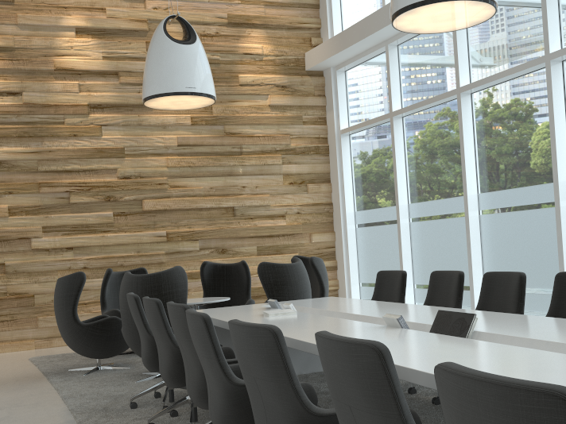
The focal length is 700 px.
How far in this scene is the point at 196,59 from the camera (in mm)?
8326

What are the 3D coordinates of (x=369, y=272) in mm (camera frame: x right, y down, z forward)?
(1439, 1015, 11688)

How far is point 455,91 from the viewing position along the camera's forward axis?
30.5 ft

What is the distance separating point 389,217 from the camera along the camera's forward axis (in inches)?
438

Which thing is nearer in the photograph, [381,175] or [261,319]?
[261,319]

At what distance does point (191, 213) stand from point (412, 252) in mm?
3591

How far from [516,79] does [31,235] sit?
282 inches

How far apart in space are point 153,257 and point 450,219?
4.64 metres

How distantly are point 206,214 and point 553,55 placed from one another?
5937 mm

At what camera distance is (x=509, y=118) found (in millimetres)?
8636

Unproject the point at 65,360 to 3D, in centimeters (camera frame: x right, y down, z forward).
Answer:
(-280, 191, 905)

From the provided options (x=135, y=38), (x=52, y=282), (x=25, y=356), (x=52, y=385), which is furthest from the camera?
(x=135, y=38)

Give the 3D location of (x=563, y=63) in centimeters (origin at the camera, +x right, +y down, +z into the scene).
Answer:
(310, -164, 782)

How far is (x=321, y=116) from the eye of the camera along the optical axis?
1231cm

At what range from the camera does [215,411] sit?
3.52 m

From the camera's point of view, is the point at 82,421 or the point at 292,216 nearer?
the point at 82,421

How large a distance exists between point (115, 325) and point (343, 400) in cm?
584

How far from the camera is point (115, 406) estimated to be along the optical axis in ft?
19.5

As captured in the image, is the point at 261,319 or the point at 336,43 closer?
the point at 261,319

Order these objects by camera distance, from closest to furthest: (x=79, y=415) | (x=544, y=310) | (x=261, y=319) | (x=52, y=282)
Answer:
1. (x=261, y=319)
2. (x=79, y=415)
3. (x=544, y=310)
4. (x=52, y=282)

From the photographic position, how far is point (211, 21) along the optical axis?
38.6ft

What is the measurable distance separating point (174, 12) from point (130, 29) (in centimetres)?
77

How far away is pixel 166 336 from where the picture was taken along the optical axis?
489cm
